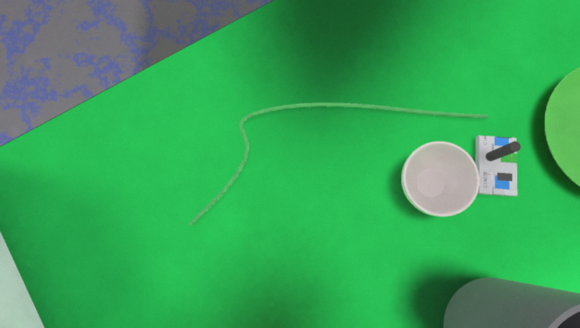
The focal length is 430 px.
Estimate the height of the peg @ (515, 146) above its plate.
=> About 62 mm.
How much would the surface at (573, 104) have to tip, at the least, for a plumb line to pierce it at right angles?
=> About 0 degrees.
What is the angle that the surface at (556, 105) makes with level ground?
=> About 22 degrees.
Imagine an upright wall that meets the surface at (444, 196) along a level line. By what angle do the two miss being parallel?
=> About 55 degrees.
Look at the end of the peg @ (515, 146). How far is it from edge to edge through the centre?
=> About 12 mm.
